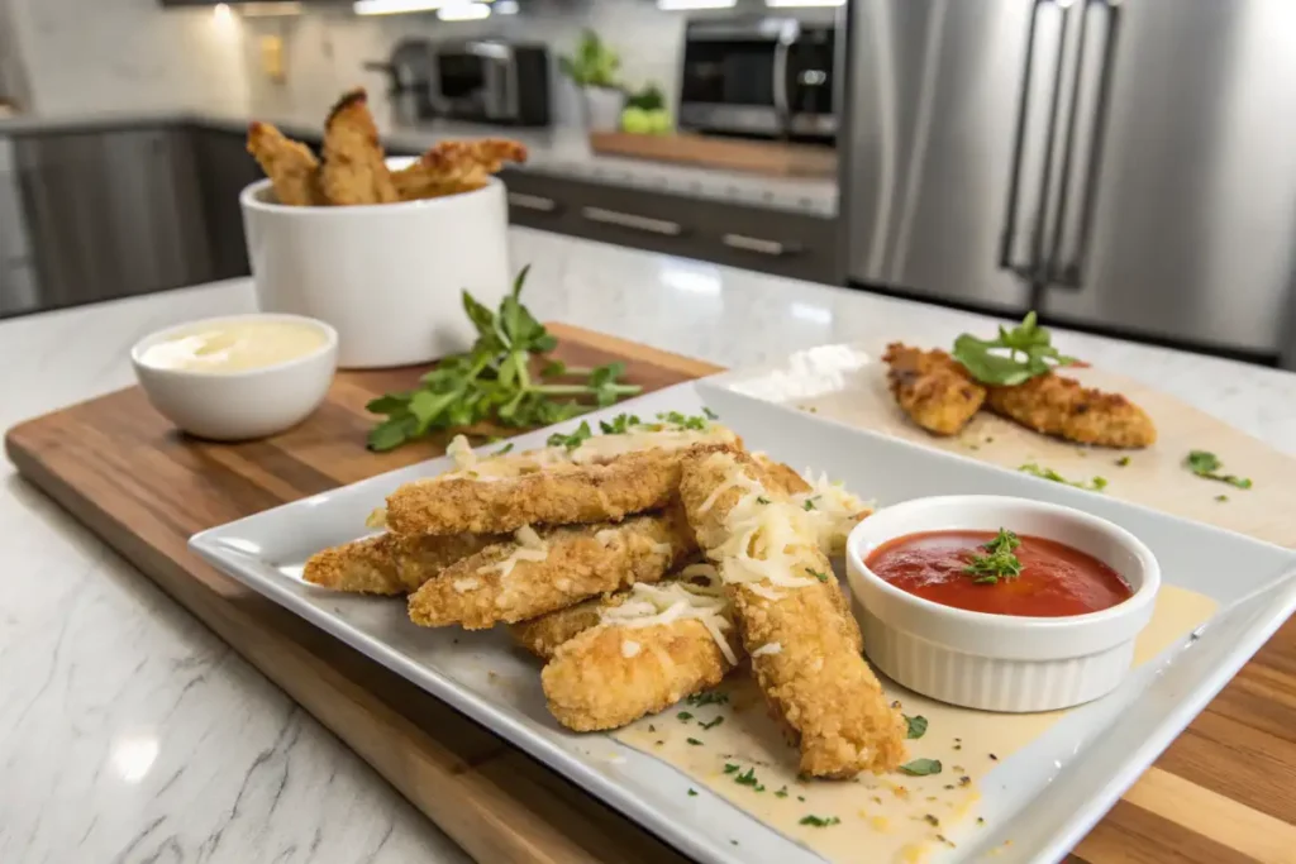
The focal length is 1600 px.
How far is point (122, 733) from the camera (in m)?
0.47
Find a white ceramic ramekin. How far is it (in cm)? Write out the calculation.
Location: (989, 638)
Edge pixels: (857, 598), (1144, 625)
Apparent size = √((1144 - 857)² + (625 - 598)²) = 288 px
Actual size ≈ 8.2 cm
Depth = focal length · actual size / apparent size = 1600 · 8.2 / 288 = 45.6 cm
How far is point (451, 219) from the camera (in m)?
0.71
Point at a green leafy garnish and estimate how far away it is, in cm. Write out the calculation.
Location: (495, 381)
Edge pixels: (368, 410), (623, 366)
Apparent size = √((623 - 368)² + (410 - 366)²) = 259 px
Actual size ≈ 10.7 cm
Depth = focal length · actual size / apparent size = 1600 · 10.7 / 259 = 66.1 cm
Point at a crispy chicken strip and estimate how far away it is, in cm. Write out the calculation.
Location: (552, 486)
Edge pixels: (386, 518), (737, 442)
Apparent size = √((737 - 386)² + (518 - 442)²) = 359 px
Actual size ≈ 11.1 cm
Depth = focal length · actual size / apparent size = 1600 · 11.1 / 359 = 49.5 cm
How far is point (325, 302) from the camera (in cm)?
71.1
